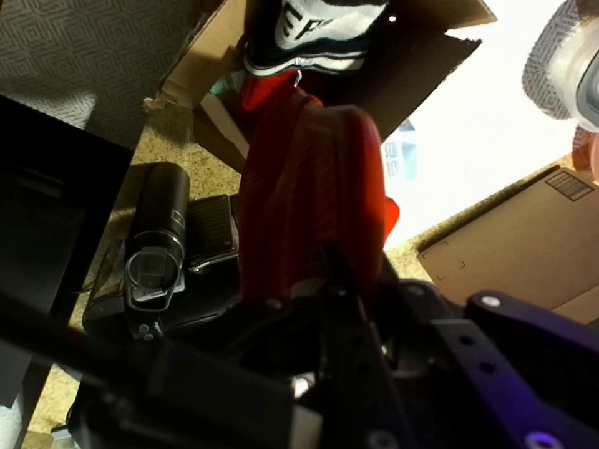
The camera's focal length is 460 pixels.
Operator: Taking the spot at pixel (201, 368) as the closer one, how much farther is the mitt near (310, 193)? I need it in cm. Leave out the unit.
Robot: 8.2
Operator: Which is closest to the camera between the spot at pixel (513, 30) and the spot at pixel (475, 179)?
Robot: spot at pixel (513, 30)
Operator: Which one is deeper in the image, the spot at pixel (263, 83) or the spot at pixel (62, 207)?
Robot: spot at pixel (62, 207)
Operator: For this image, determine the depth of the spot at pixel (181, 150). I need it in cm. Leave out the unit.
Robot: 72.3
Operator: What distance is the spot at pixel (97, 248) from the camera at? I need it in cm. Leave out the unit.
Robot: 78.3
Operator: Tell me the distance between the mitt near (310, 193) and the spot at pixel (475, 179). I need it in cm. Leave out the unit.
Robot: 75.3
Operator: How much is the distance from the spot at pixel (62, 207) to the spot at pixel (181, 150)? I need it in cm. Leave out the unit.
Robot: 24.1
